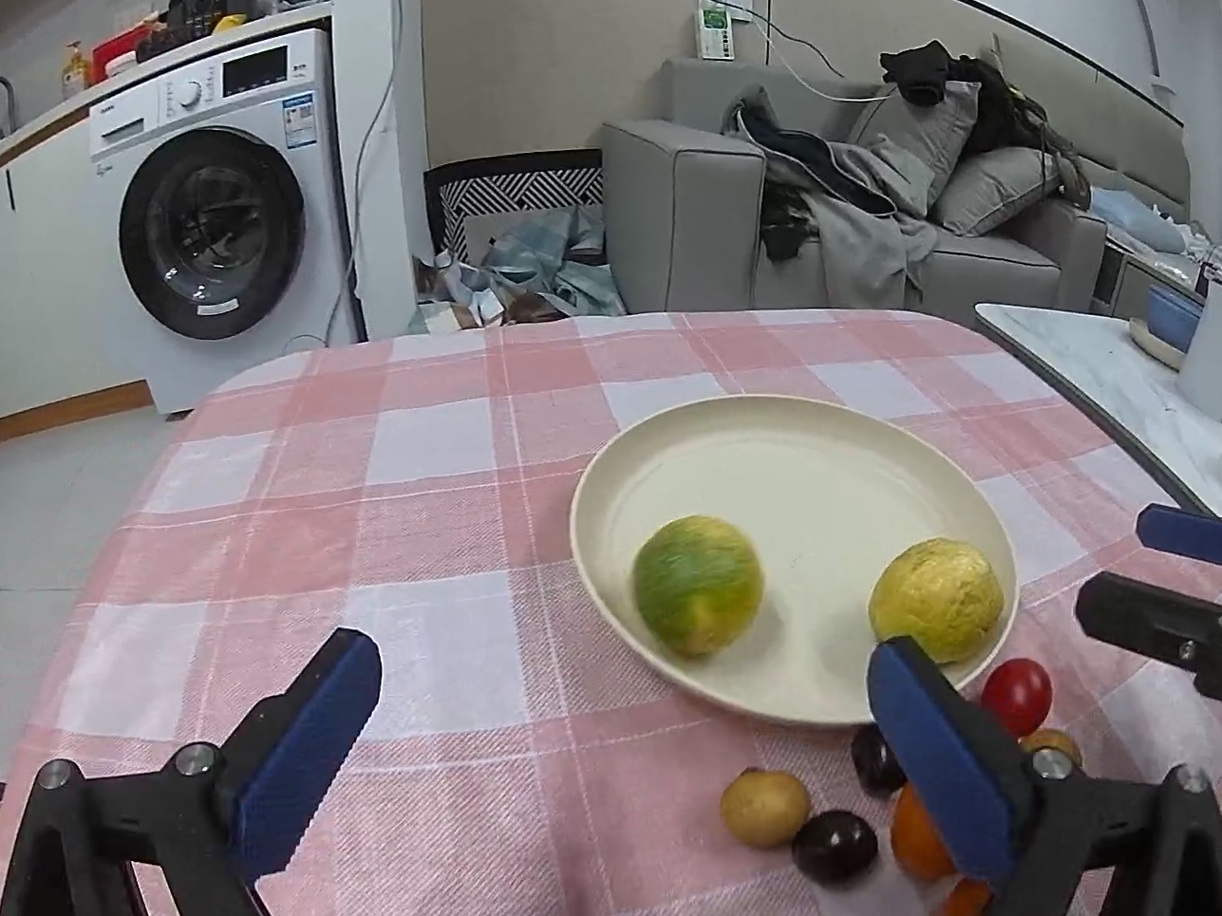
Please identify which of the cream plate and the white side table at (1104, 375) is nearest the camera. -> the cream plate
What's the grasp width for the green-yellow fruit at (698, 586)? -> about 4.5 cm
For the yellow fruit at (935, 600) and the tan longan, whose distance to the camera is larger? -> the yellow fruit
